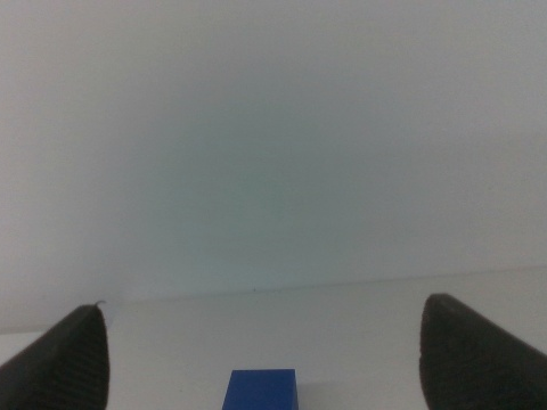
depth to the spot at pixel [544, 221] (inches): 25.3
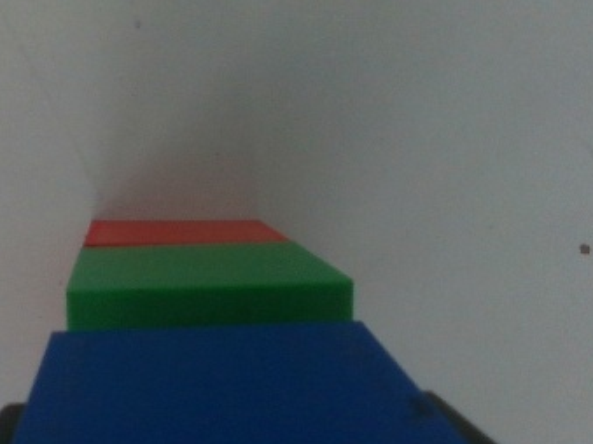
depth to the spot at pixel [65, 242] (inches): 8.9
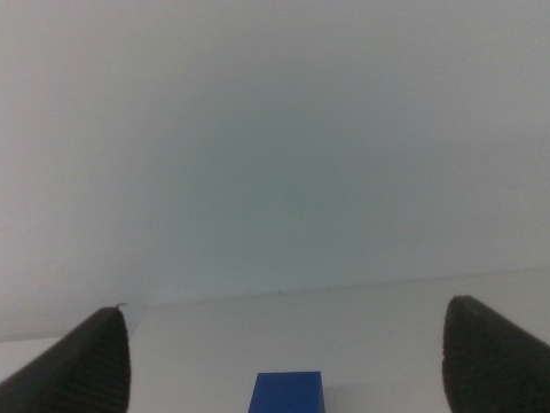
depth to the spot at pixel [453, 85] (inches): 22.7
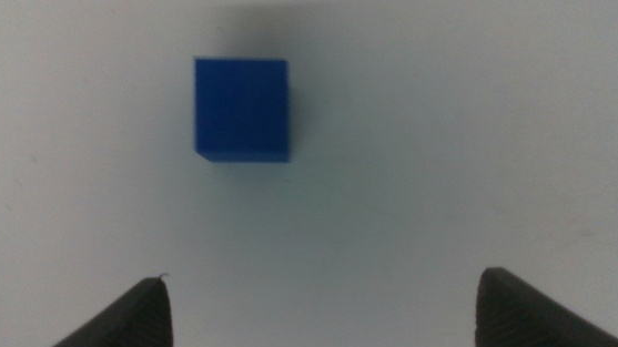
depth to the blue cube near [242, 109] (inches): 10.3
